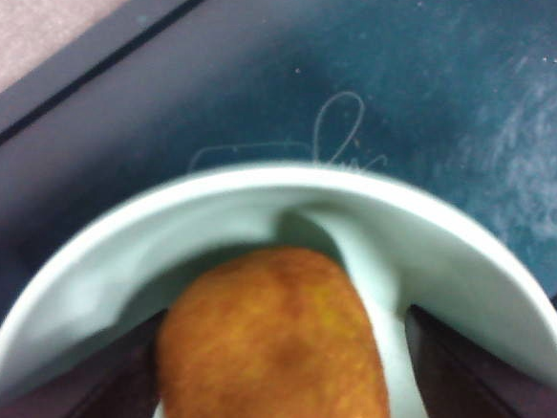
* **camera-nearest of the orange-brown fruit at (274, 350) and the spot at (33, 150):** orange-brown fruit at (274, 350)
* **the spot at (446, 292) distance to camera (cm):** 10.5
* **camera range to the spot at (434, 21) (cm):** 13.7
* **which nearer the spot at (189, 135) vs the spot at (524, 357):** spot at (524, 357)
* **the spot at (312, 376) z-depth (cm):** 8.4
* **Distance (the orange-brown fruit at (274, 350), the spot at (434, 21)) (cm):** 11.2
* **camera range to the spot at (216, 56) (cm):** 13.8
* **estimated 3D distance, the spot at (33, 150) to the spot at (524, 357) (cm):** 14.6
